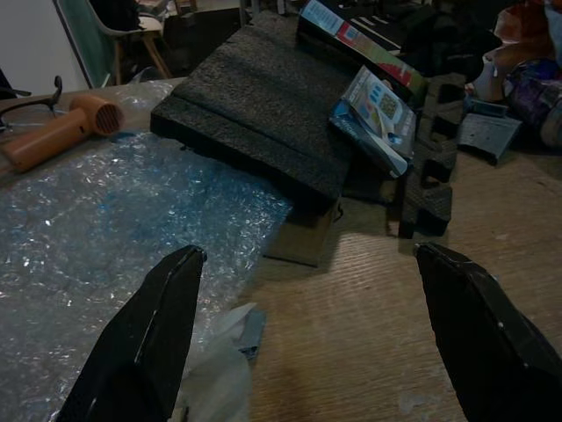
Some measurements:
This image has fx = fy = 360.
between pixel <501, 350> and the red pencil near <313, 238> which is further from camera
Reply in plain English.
No red pencil in view, so I can't say.
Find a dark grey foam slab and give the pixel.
<263, 114>
